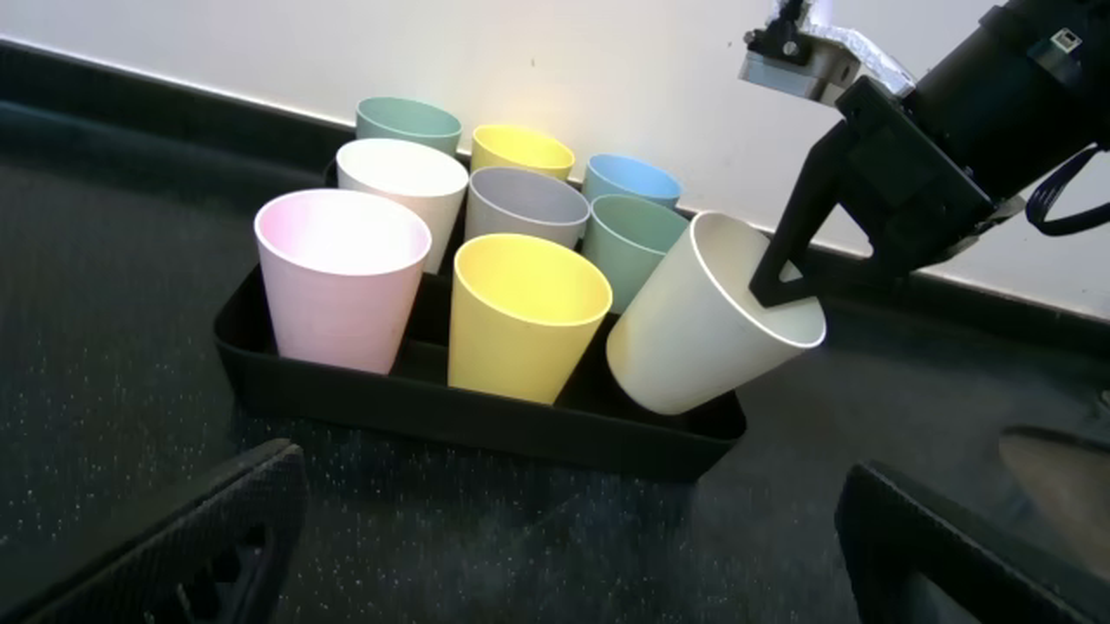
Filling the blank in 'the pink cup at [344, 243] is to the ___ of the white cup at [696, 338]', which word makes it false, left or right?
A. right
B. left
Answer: A.
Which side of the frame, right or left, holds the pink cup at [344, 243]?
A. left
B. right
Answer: A.
